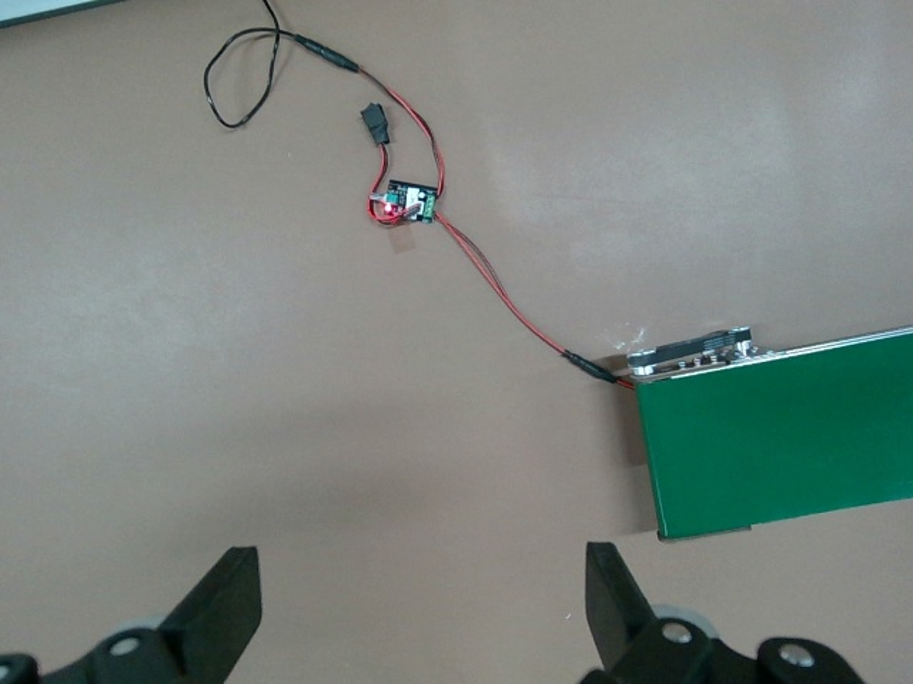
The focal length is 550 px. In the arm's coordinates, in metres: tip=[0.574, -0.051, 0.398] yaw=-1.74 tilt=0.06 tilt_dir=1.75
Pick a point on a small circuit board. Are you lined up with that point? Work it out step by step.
Small circuit board: at (404, 195)
Going straight down, the gripper lands at: (475, 365)
Offset right in the image ≈ -0.066 m
Offset up in the image ≈ 0.170 m
Image right, in the arm's axes = (cos(yaw), sin(yaw)) = (cos(-1.74), sin(-1.74)) = (-0.168, -0.986)
Image up, in the arm's axes = (-sin(yaw), cos(yaw)) = (0.986, -0.168)
Move = offset right × image right + offset up × image up = -0.066 × (-0.168, -0.986) + 0.170 × (0.986, -0.168) = (0.179, 0.037) m
New position = tip + move = (0.574, -0.051) + (0.179, 0.037) = (0.753, -0.014) m
Length of the move = √(0.179² + 0.037²) = 0.183 m
Lined up (within 0.02 m)? 0.183 ≥ 0.02, so no
